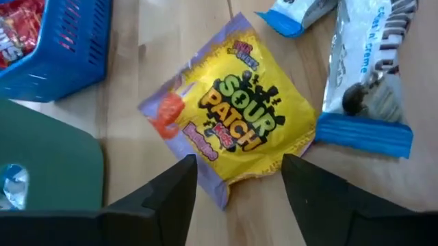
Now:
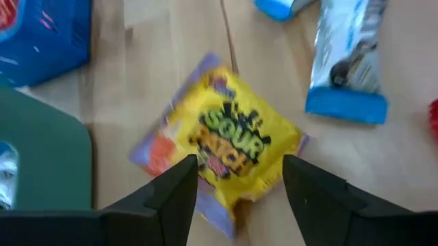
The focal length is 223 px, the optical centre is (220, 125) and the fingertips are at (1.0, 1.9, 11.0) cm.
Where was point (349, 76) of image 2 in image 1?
[365, 102]
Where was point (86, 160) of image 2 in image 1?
[97, 176]
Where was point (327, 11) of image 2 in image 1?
[343, 24]
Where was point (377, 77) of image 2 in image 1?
[399, 103]
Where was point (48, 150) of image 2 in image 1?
[58, 168]
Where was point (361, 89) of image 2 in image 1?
[379, 118]
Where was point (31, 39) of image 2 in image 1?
[51, 59]
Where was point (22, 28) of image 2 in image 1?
[41, 50]
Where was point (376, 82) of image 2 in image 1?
[399, 109]
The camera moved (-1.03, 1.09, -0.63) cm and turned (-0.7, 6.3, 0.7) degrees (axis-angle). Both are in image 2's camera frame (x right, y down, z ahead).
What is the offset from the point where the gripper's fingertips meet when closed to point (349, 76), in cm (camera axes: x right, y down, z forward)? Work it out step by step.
In image 1: (365, 102)
Lens distortion: small
Without the rotation = (365, 102) rotated by (0.7, -6.3, -0.7) degrees = (332, 99)
Shift in y = 99 - 76 = 23 px
Pixels from centre = 99 - 125 = -26 px
Depth = (focal length * move down - pixels from centre * move ahead) / shift = (223 * 1.09 - (-26) * (-0.63)) / 23 = (243.07 - 16.38) / 23 = 226.69 / 23 = 9.9 cm
Right of the camera = (x - centre x) * depth / focal length = (349 - 220) * 9.9 / 223 = 5.7 cm
Down from the camera = (y - centre y) * depth / focal length = (76 - 125) * 9.9 / 223 = -2.2 cm
Offset = (right, down, depth) - fingertips = (5.7, -2.2, 9.9) - (1.0, 1.9, 11.0) = (4.7, -4.1, -1.1) cm
Between the fingers? no
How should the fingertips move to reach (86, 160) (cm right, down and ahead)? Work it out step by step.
In image 1: (97, 176)
Lens distortion: small
Without the rotation = (97, 176) rotated by (0.7, -6.3, -0.7) degrees = (64, 178)
Shift in x = 64 - 86 = -22 px
Pixels from centre = 64 - 220 = -156 px
Depth = (focal length * move right - pixels from centre * move ahead) / shift = (223 * (-1.03) - (-156) * (-0.63)) / (-22) = (-229.69 - 98.28) / (-22) = -327.97 / (-22) = 14.9 cm
Right of the camera: about -9.1 cm
Down from the camera: about 2.4 cm
Offset = (right, down, depth) - fingertips = (-9.1, 2.4, 14.9) - (1.0, 1.9, 11.0) = (-10.1, 0.5, 3.9) cm
Between the fingers? no
